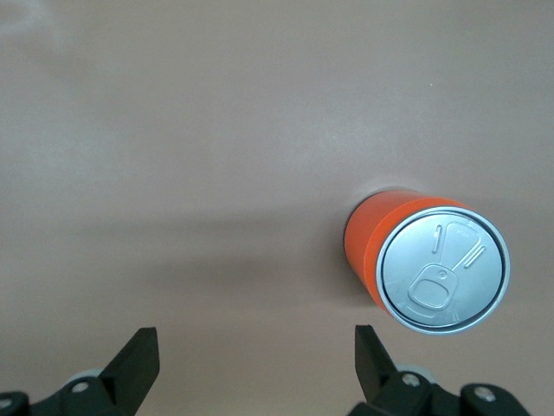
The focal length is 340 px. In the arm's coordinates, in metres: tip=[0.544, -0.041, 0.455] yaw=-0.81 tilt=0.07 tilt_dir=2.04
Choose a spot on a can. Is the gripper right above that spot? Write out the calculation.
Can: at (429, 259)
Going straight down, the gripper lands at: (288, 217)
Gap right in the image ≈ 0.183 m
Gap up in the image ≈ -0.030 m
Image right, in the arm's axes = (cos(yaw), sin(yaw)) = (cos(-0.81), sin(-0.81)) = (0.689, -0.724)
Image up, in the arm's axes = (-sin(yaw), cos(yaw)) = (0.724, 0.689)
Move = gap right · image right + gap up · image up = 0.183 · (0.689, -0.724) + (-0.030) · (0.724, 0.689) = (0.104, -0.153) m
New position = tip + move = (0.544, -0.041) + (0.104, -0.153) = (0.648, -0.194) m
Distance to move = √(0.104² + (-0.153)²) = 0.185 m
Lined up (within 0.02 m)? 0.185 ≥ 0.02, so no
